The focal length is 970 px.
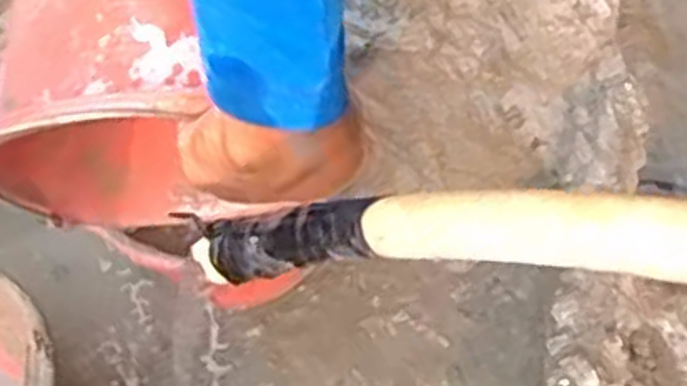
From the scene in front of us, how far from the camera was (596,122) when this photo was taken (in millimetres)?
781

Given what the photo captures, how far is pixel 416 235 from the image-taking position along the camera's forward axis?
277 millimetres

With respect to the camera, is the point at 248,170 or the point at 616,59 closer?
the point at 248,170

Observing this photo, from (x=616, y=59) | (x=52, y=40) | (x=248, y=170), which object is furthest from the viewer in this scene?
(x=616, y=59)

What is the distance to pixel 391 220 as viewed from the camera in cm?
28.6

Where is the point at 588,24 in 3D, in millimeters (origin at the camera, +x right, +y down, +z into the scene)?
(205, -140, 812)

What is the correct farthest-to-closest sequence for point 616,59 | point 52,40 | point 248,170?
1. point 616,59
2. point 52,40
3. point 248,170

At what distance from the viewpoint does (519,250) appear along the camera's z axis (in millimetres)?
254

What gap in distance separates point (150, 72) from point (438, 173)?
48.3 cm

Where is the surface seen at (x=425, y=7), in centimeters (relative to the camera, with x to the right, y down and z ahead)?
(7.2, -16.1, 85.6)

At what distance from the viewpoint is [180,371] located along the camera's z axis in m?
0.861

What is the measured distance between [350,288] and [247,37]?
1.813 ft

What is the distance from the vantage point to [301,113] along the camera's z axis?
40.4cm

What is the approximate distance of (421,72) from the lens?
2.973 ft

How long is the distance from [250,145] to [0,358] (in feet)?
1.697

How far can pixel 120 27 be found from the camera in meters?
0.536

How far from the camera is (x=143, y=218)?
72.2 centimetres

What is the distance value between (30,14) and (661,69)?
2.953 ft

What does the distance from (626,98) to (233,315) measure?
15.69 inches

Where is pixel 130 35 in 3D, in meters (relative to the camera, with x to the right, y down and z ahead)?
(-0.113, -0.083, 0.530)

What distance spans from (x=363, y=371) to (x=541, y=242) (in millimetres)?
635
